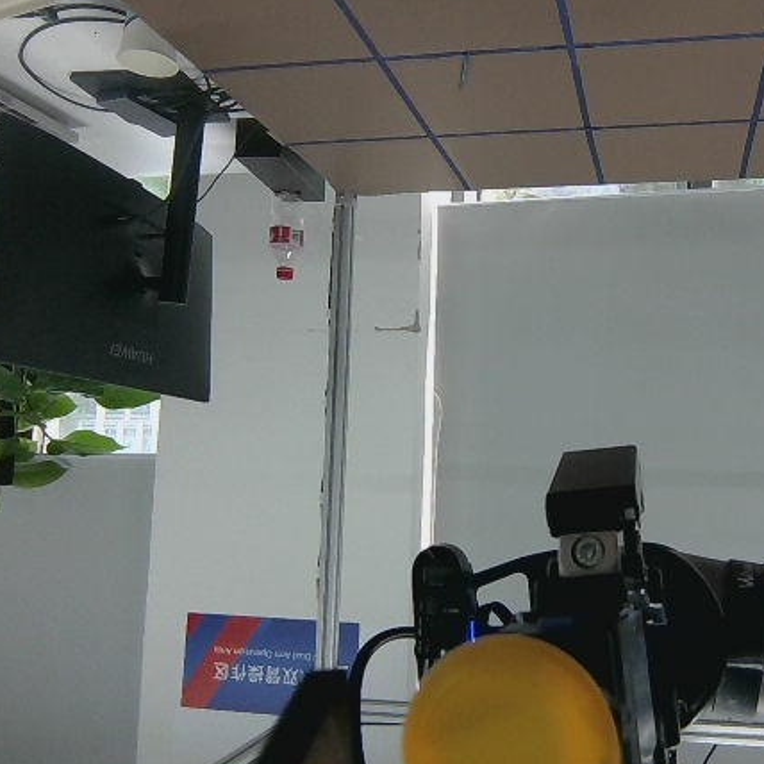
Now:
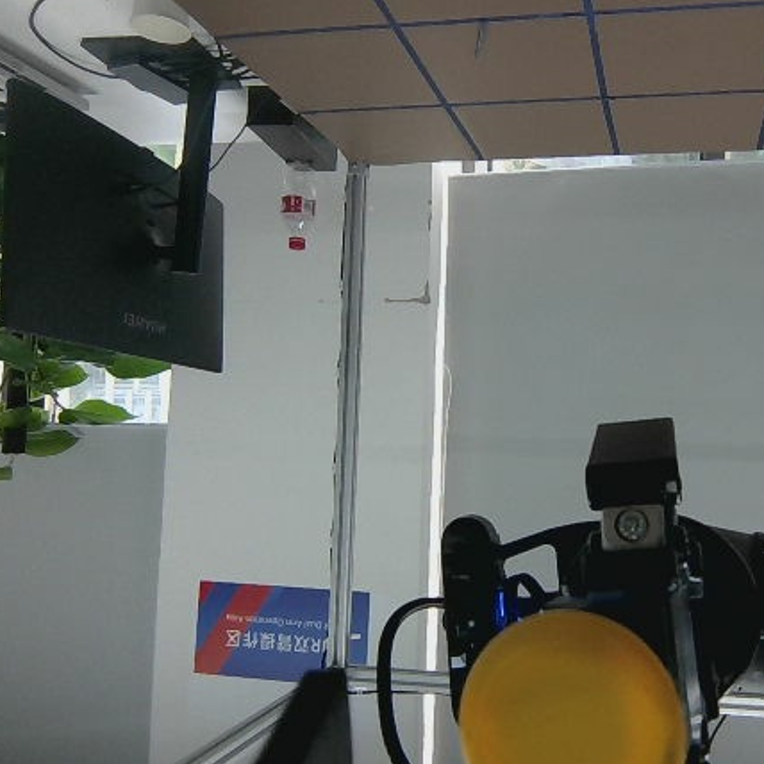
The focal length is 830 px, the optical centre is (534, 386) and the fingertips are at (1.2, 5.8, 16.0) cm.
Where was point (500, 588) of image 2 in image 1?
[472, 616]
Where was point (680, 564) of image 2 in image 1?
[636, 590]
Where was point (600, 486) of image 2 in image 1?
[558, 514]
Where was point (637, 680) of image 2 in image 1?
[572, 703]
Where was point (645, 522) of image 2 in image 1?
[601, 548]
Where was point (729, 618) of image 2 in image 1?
[695, 645]
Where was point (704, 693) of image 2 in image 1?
[661, 719]
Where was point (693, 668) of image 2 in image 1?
[645, 694]
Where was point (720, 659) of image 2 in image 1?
[683, 686]
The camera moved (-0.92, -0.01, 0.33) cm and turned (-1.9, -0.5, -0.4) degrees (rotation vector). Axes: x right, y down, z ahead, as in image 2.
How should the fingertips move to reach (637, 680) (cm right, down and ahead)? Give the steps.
In image 1: (572, 703)
Lens distortion: small
Corrected for the turn = (572, 703) rotated by (1.9, 0.5, 0.4) degrees = (577, 672)
Parallax in x = 577 − 637 = -60 px
Pixels from centre = 577 − 534 = 43 px
Depth = (focal length × move right − pixels from centre × move ahead) / parallax = (830 × (-0.92) − 43 × 0.33) / (-60) = (-763.6 − 14.19) / (-60) = -777.79 / (-60) = 13.0 cm
Right of the camera = (x − centre x) × depth / focal length = (637 − 534) × 13.0 / 830 = 1.6 cm
Down from the camera = (y − centre y) × depth / focal length = (680 − 386) × 13.0 / 830 = 4.6 cm
Offset = (right, down, depth) − fingertips = (1.6, 4.6, 13.0) − (1.2, 5.8, 16.0) = (0.4, -1.2, -3.0) cm
If I closed now, would that point be between the fingertips? maybe
